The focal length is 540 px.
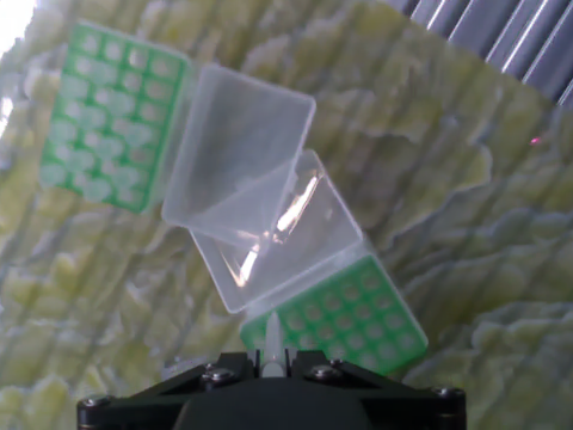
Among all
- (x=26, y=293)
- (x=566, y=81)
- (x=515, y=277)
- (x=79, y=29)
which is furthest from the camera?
(x=26, y=293)

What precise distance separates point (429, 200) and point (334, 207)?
93 mm

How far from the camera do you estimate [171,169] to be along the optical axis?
41.6 cm

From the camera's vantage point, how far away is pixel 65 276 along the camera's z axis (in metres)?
0.573

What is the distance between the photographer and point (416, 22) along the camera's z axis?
1.635ft

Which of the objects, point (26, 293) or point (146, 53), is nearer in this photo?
point (146, 53)

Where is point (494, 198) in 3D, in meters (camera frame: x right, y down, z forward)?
(0.203, -0.016, 0.528)

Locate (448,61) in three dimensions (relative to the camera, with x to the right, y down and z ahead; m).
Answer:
(0.150, -0.143, 0.504)

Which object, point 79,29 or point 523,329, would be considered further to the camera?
point 523,329

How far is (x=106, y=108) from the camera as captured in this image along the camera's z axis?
396 mm

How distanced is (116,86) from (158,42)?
0.467 ft

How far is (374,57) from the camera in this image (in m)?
0.506

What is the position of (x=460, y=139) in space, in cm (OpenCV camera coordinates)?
(16.6, -7.3, 51.8)

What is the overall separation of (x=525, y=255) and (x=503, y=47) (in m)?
0.201

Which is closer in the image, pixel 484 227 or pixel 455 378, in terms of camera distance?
pixel 484 227

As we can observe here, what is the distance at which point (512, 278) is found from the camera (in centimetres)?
54.4

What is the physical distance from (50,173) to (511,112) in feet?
1.340

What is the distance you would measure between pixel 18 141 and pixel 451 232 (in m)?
0.444

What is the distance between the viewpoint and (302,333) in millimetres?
429

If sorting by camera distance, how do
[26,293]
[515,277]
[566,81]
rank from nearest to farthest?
[566,81] → [515,277] → [26,293]

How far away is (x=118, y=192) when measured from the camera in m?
0.410

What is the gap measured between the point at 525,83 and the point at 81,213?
1.488ft

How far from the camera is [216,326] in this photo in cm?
57.5
